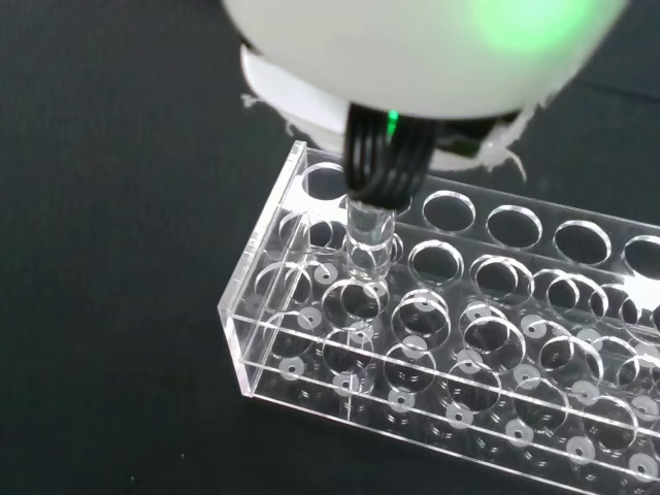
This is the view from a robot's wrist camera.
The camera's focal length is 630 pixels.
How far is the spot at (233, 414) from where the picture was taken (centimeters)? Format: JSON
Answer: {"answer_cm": 25.7}
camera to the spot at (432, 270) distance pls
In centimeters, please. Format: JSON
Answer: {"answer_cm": 27.7}
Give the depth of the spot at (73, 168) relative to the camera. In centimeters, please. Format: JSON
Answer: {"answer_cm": 33.0}
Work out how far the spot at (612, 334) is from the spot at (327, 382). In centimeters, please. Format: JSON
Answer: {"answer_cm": 12.3}
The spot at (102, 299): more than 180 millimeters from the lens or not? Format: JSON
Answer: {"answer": true}
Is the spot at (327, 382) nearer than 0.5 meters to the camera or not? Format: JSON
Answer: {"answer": true}
